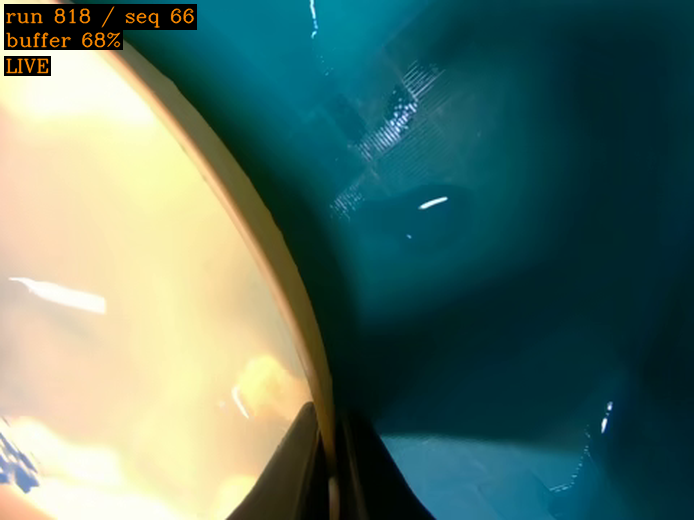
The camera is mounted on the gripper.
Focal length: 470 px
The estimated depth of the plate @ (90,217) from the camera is 97 millimetres.
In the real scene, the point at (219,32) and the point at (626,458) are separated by 100 millimetres, point to point.
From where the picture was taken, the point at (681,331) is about 71 millimetres away.
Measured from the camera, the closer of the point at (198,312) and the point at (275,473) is the point at (275,473).
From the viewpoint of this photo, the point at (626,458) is 81 millimetres away.
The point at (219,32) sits 77 millimetres from the camera.
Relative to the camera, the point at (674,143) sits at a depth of 64 millimetres.
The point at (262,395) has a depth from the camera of 98 millimetres.
